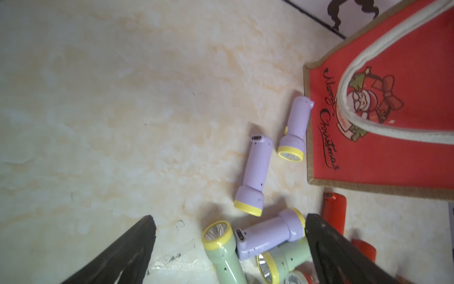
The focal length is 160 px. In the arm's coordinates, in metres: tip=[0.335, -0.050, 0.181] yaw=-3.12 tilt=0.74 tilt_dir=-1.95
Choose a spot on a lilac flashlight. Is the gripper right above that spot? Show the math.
Lilac flashlight: pixel (292, 145)
Going straight down, the gripper lands at: (193, 192)
Gap right in the image ≈ 0.162 m
Gap up in the image ≈ 0.071 m
Image right, in the arm's axes = (cos(yaw), sin(yaw)) = (cos(-3.12), sin(-3.12)) = (-1.000, -0.022)
Image up, in the arm's axes = (-sin(yaw), cos(yaw)) = (0.022, -1.000)
Move = gap right × image right + gap up × image up = 0.162 × (-1.000, -0.022) + 0.071 × (0.022, -1.000) = (-0.160, -0.075) m
New position = tip + move = (0.335, -0.050) + (-0.160, -0.075) = (0.175, -0.125) m
Length of the move = √((-0.160)² + (-0.075)²) = 0.177 m
Lined up (within 0.02 m)? 0.177 ≥ 0.02, so no
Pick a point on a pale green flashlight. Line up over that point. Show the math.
Pale green flashlight: pixel (218, 240)
Going straight down, the gripper lands at: (193, 192)
Gap right in the image ≈ 0.030 m
Gap up in the image ≈ -0.056 m
Image right, in the arm's axes = (cos(yaw), sin(yaw)) = (cos(-3.12), sin(-3.12)) = (-1.000, -0.022)
Image up, in the arm's axes = (-sin(yaw), cos(yaw)) = (0.022, -1.000)
Move = gap right × image right + gap up × image up = 0.030 × (-1.000, -0.022) + (-0.056) × (0.022, -1.000) = (-0.031, 0.055) m
New position = tip + move = (0.335, -0.050) + (-0.031, 0.055) = (0.304, 0.005) m
Length of the move = √((-0.031)² + 0.055²) = 0.063 m
Already lined up (within 0.02 m)? 0.063 ≥ 0.02, so no
